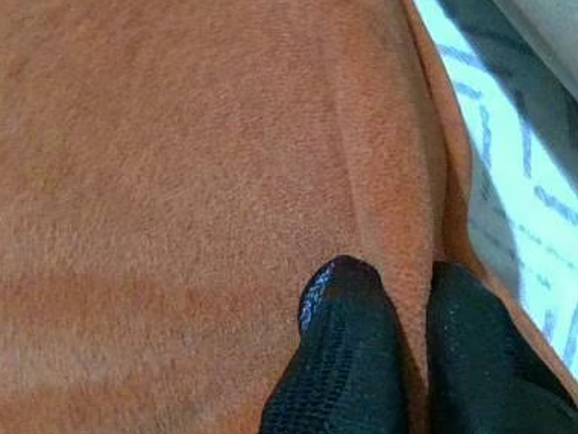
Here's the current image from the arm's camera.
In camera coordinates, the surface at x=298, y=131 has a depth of 11.2 cm.
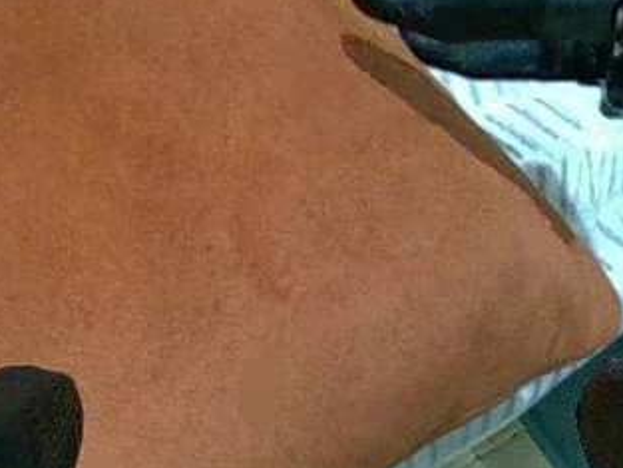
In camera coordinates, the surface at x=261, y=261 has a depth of 25.5 cm.
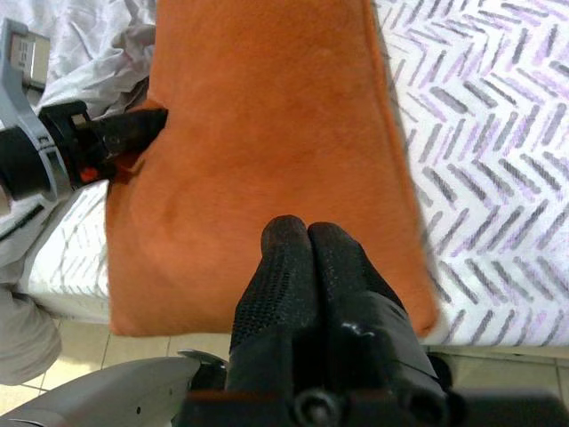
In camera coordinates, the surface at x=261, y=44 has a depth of 22.7 cm.
